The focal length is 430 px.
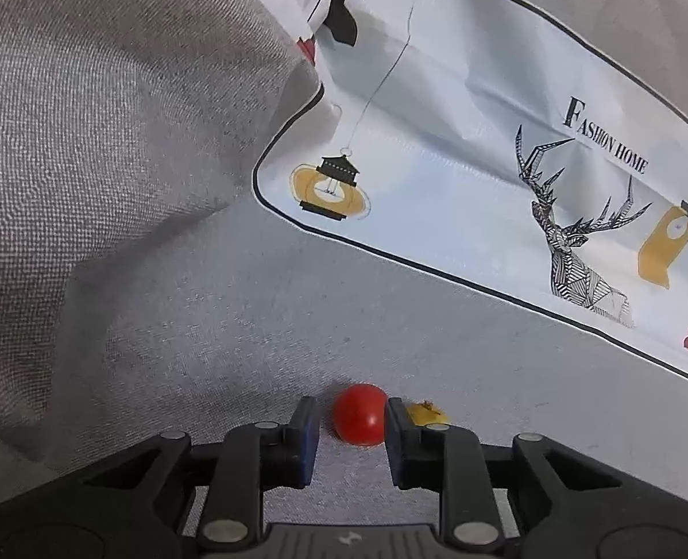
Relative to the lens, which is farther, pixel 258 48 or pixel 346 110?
pixel 346 110

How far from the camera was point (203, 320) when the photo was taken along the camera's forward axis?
0.712 feet

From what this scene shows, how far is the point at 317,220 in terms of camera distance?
0.30m

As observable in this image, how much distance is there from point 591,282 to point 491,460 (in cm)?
35.6

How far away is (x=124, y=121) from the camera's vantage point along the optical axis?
11.1 centimetres

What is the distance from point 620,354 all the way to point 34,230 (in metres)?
0.42

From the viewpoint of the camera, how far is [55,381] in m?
0.10

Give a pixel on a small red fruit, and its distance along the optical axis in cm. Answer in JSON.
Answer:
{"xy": [360, 414], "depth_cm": 19.8}

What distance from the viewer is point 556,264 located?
37.1 cm

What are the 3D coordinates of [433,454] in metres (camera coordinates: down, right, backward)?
(0.044, 0.022, -0.098)

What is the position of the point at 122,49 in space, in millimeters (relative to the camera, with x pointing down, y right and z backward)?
(-69, -66, -101)

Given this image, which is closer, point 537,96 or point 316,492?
point 316,492

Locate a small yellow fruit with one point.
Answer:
[425, 414]

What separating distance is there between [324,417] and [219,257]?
0.11 m

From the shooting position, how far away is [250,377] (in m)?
0.21

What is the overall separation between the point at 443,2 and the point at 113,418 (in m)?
0.36

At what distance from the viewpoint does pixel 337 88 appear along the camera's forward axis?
344mm

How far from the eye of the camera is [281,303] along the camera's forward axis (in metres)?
0.25

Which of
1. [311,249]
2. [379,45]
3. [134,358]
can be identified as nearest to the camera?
[134,358]
